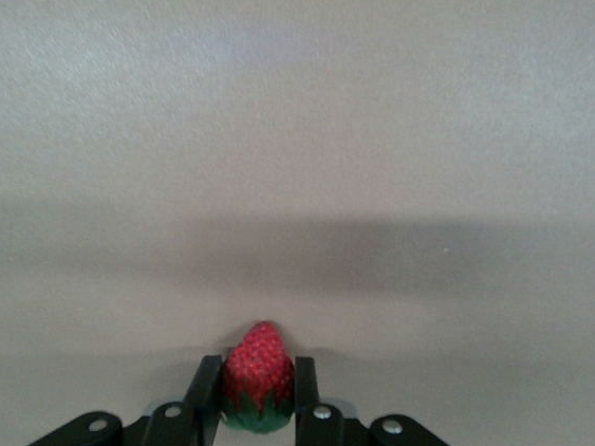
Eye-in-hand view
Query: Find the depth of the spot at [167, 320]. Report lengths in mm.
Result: It's 162 mm away.
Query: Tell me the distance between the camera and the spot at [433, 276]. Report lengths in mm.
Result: The spot at [433, 276] sits about 168 mm away.
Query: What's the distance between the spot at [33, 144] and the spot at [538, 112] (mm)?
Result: About 192 mm.
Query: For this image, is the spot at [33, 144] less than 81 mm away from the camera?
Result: No
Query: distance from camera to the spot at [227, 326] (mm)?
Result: I'd estimate 164 mm.
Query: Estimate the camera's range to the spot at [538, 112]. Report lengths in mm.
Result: Approximately 161 mm.
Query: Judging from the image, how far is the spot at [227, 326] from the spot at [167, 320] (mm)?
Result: Somewhere around 24 mm.
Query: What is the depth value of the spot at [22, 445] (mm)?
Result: About 165 mm from the camera.
